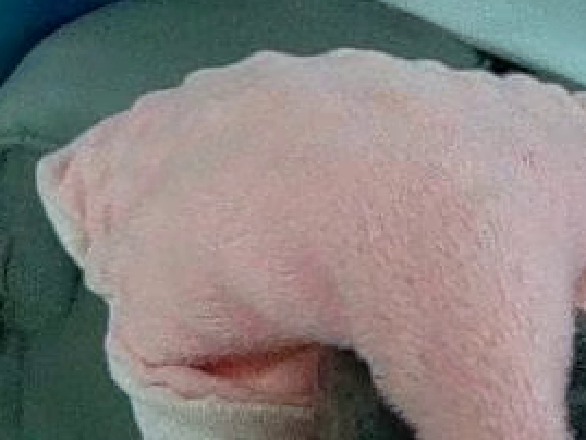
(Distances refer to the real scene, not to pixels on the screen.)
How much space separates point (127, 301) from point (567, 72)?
52.1 centimetres

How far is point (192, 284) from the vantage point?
0.10 m

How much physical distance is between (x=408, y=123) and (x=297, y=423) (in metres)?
0.04

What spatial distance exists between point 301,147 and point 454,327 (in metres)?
0.04

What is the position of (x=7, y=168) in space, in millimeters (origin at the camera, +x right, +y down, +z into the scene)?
(-171, -29, 575)

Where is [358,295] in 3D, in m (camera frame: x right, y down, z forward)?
(0.006, 0.006, 0.075)

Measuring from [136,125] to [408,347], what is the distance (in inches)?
3.53

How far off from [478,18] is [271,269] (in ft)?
1.77

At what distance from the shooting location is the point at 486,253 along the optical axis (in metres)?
0.07

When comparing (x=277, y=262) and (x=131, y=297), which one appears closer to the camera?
(x=277, y=262)

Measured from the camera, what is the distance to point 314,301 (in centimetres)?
8.3

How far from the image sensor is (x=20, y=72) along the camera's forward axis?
0.56m

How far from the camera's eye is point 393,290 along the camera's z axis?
0.07 metres

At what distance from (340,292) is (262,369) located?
26 mm

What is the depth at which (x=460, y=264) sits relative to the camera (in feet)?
0.23

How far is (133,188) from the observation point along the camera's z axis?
12.9 cm

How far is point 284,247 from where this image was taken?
0.284 ft

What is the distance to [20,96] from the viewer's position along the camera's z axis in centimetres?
55.3

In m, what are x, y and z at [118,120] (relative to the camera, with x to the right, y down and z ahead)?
(-0.029, -0.016, 0.158)
